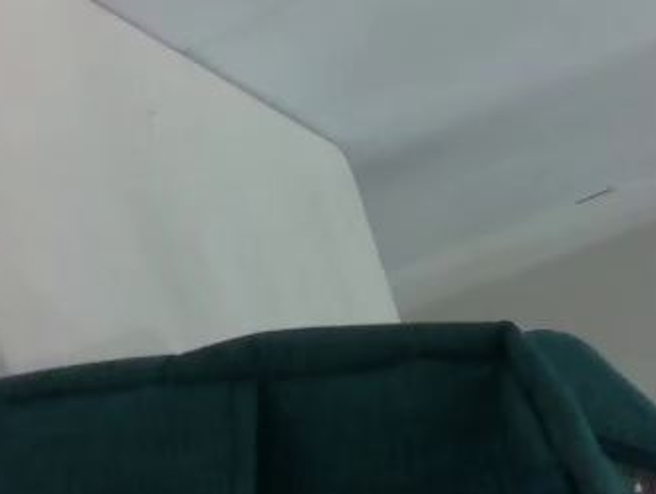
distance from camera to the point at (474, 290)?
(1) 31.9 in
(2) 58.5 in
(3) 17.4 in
2
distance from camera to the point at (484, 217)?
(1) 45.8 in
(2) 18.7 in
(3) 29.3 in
1
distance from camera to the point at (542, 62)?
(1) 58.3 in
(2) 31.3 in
2
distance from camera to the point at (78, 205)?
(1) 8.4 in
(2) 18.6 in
2
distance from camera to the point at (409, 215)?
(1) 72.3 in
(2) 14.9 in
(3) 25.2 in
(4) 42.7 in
4
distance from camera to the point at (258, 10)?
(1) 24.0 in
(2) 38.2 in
1
